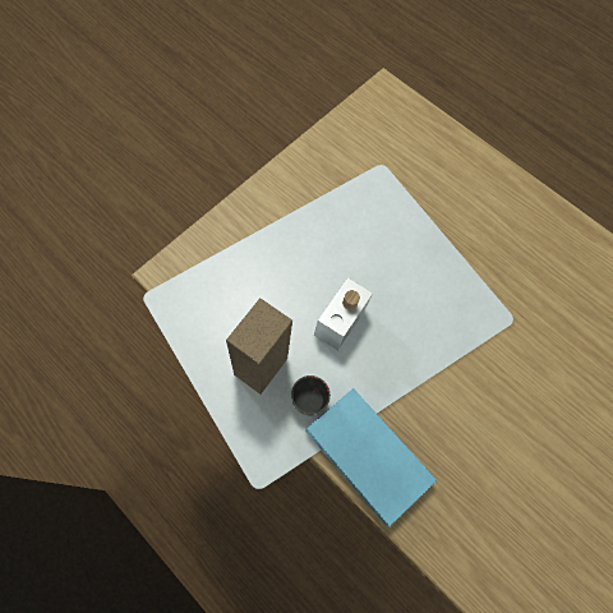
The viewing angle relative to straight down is 22°.
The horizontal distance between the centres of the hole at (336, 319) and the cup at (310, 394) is 0.092 m.
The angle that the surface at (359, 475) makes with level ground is 1°.
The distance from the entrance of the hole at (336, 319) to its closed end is 0.006 m.
